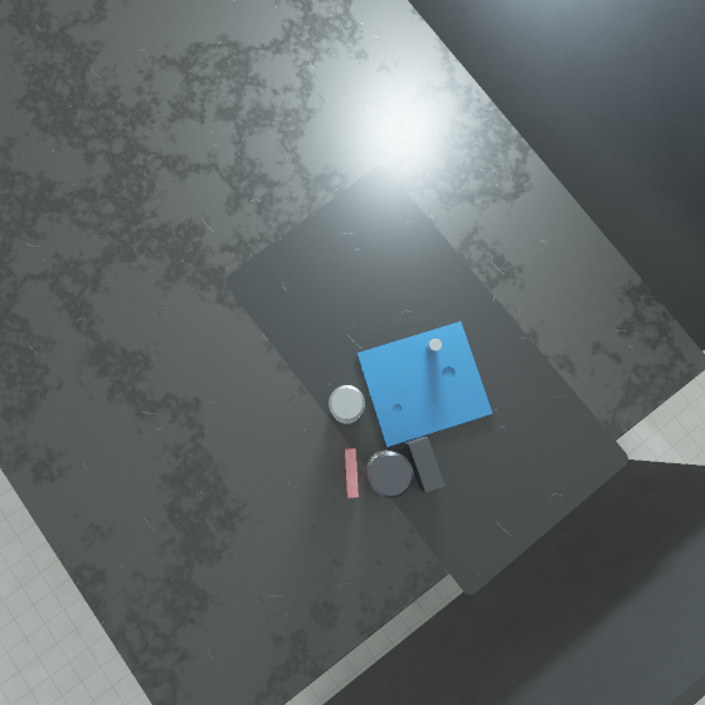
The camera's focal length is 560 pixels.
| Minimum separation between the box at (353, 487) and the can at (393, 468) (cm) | 1.6 |
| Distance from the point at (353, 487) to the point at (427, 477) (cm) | 11.9 |
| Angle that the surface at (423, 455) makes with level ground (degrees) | 0 |
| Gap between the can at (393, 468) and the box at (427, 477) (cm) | 1.0 |
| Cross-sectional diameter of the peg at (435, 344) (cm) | 2.0 |
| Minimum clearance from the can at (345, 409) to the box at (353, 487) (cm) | 4.1 |
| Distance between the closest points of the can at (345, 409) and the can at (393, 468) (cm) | 6.2 |
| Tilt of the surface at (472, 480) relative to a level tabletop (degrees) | 0 |
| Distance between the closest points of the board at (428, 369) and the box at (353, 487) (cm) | 5.1 |
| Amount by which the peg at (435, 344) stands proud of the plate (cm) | 4.5 |
